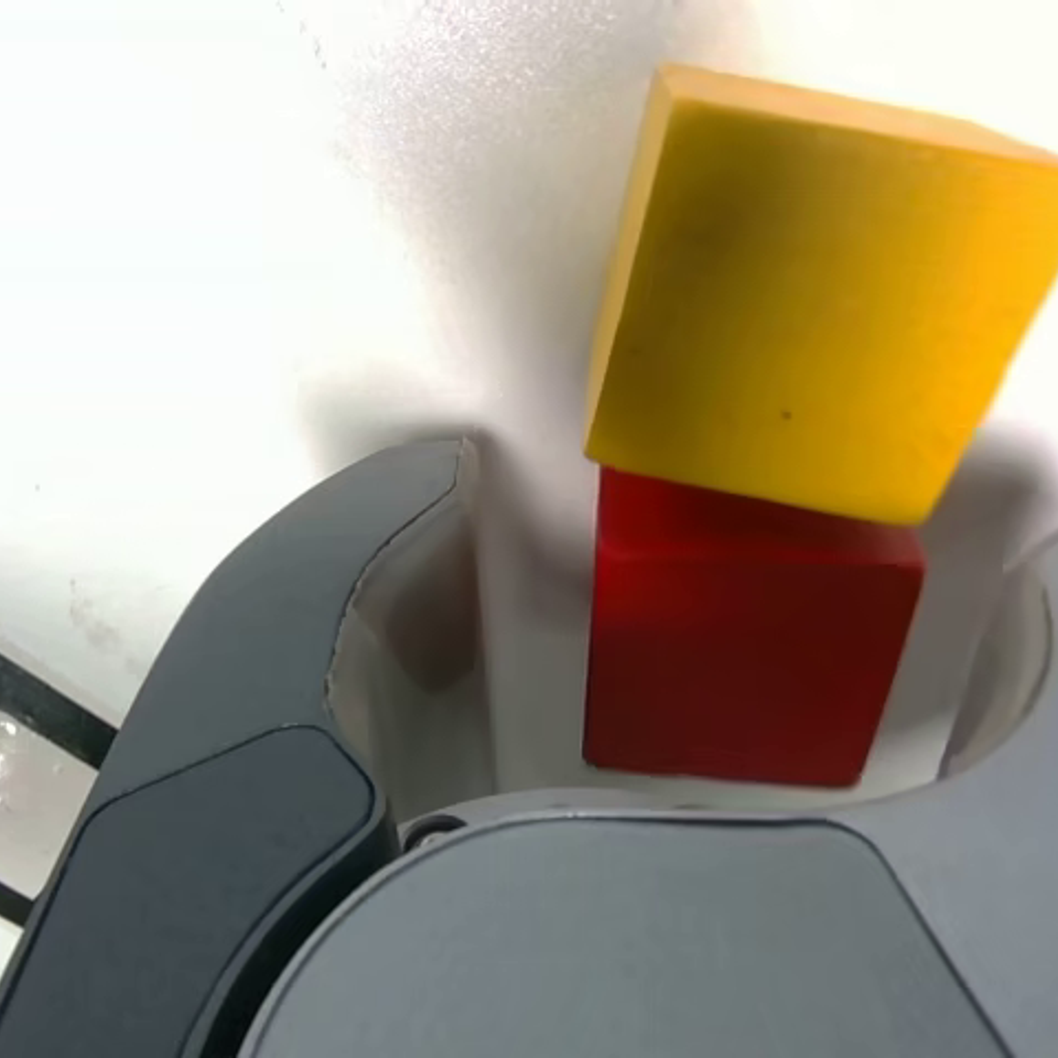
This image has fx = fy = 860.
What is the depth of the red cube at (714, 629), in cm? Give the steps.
Physical span ≈ 3.9 cm
Edge pixels: (590, 617), (902, 649)
Span in the image = sqrt((902 - 590)^2 + (649 - 617)^2) = 314 px
Distance = focal length * physical span / span in the image = 860 * 3.9 / 314 = 10.7 cm
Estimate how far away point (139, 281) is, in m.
0.14
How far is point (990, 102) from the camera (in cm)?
10.9
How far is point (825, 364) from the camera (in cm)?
8.8
